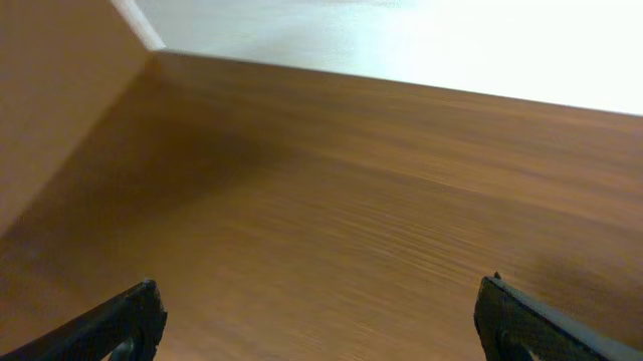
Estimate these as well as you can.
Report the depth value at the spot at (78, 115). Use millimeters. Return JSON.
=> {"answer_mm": 537}
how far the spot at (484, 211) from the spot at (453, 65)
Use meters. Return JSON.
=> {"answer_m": 0.194}
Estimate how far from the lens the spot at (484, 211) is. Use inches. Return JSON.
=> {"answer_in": 14.0}
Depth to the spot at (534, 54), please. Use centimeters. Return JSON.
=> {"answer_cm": 36.6}
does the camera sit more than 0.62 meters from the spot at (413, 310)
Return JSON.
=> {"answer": false}
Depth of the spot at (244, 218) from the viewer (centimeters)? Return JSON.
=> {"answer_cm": 41.1}
